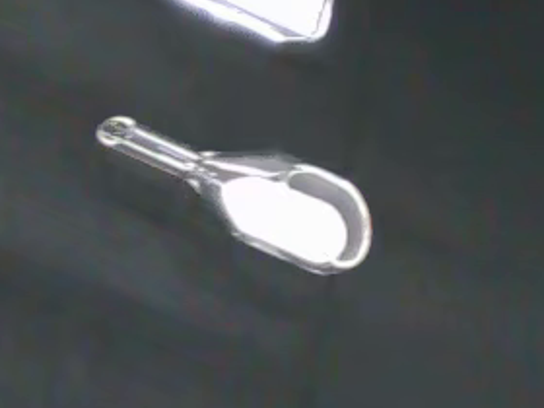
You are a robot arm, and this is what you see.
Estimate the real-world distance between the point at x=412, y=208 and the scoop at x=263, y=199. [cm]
A string stretched from the point at x=412, y=208 to the scoop at x=263, y=199 would measure 7.3 centimetres.
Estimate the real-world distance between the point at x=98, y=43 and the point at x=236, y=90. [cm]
A string stretched from the point at x=98, y=43 to the point at x=236, y=90 would measure 5.7 centimetres.
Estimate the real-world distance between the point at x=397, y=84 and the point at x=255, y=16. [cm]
A string stretched from the point at x=397, y=84 to the point at x=255, y=16 would measure 6.8 centimetres.
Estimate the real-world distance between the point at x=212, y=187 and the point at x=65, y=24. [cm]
A string stretched from the point at x=212, y=187 to the point at x=65, y=24 would measure 8.1 centimetres.
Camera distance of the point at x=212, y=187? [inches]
The z-distance from the camera to the point at x=212, y=187 is 16.7 inches.
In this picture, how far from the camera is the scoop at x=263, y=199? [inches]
From where the picture was taken, the scoop at x=263, y=199 is about 17.0 inches away.
